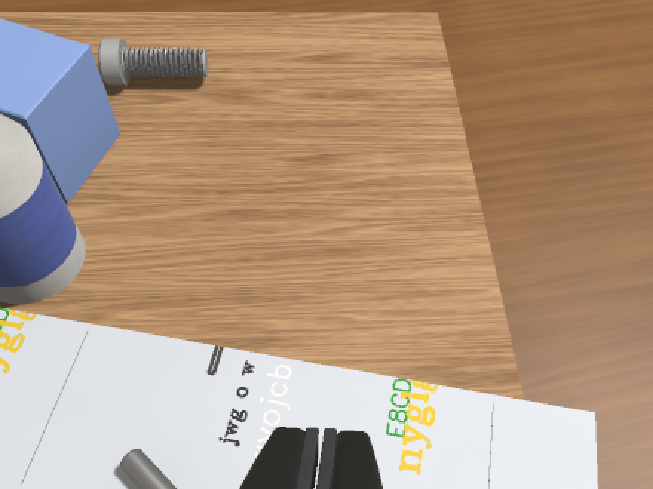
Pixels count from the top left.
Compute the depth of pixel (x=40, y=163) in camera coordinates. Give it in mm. 267 mm
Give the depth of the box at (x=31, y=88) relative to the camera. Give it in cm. 29.2 cm
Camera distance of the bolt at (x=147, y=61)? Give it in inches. 14.3 in
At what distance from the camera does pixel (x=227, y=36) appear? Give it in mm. 402 mm
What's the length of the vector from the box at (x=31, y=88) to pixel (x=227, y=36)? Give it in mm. 140 mm
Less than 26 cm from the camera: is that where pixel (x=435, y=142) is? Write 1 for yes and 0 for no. 0
